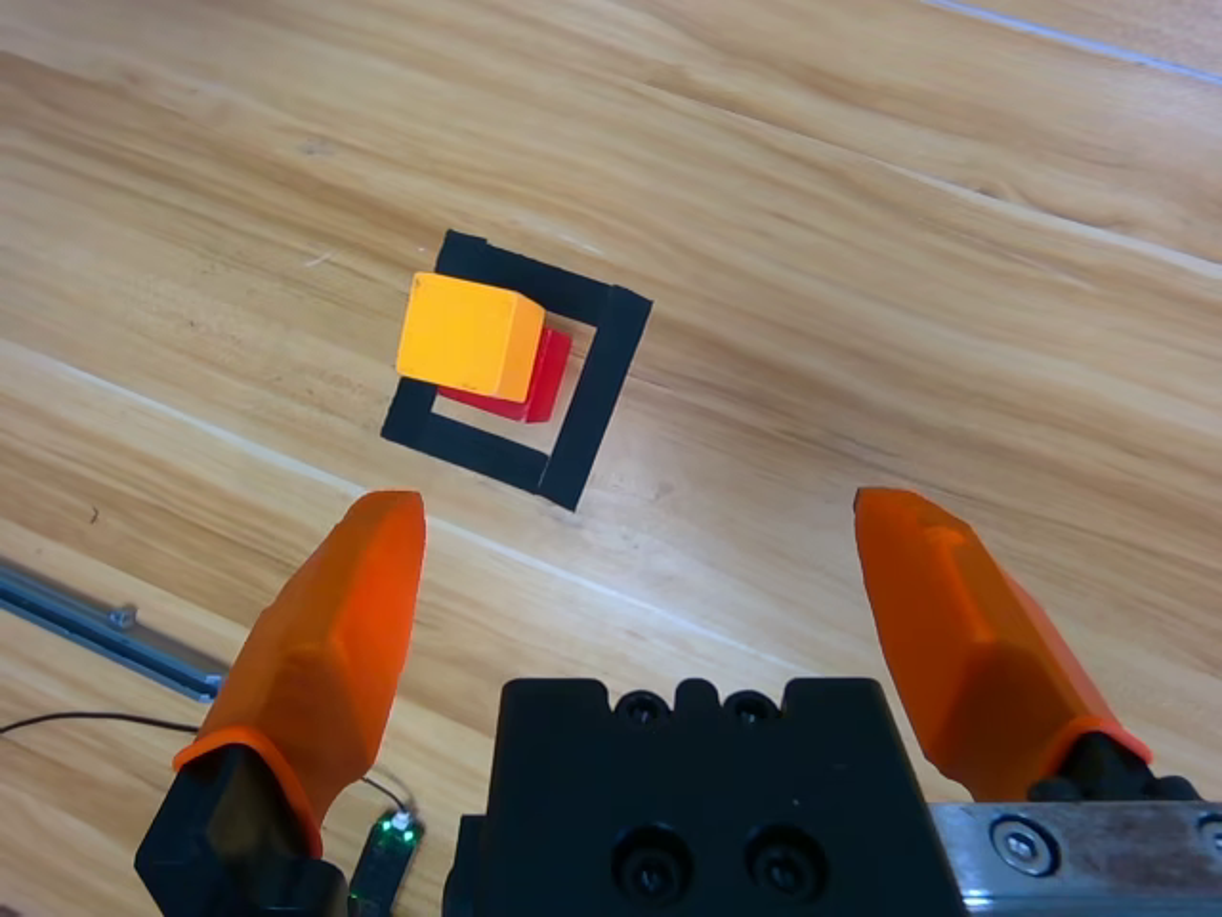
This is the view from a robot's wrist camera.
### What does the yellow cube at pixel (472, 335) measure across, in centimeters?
The yellow cube at pixel (472, 335) measures 4.9 centimeters across.

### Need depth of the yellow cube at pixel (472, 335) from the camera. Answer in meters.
From the lens, the yellow cube at pixel (472, 335) is about 0.267 meters away.

